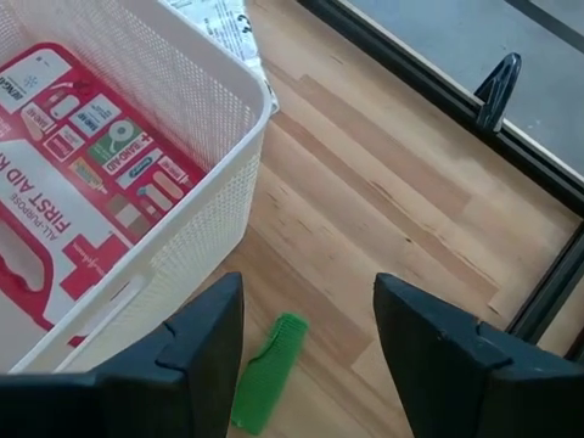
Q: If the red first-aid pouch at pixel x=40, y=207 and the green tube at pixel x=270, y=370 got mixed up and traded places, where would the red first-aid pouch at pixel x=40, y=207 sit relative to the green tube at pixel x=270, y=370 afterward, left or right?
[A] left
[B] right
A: B
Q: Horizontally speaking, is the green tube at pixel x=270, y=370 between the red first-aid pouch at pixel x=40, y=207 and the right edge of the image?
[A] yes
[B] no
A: A
